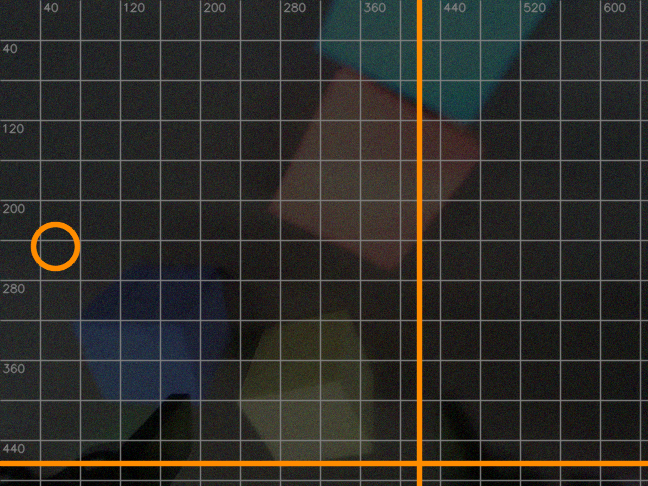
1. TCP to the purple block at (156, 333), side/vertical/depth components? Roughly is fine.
0.08 m left; 0.02 m up; 0.05 m forward
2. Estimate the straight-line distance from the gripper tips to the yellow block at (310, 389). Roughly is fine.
0.05 m
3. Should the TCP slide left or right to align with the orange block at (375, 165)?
Right
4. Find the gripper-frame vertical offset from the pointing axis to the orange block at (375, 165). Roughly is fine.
0.10 m up
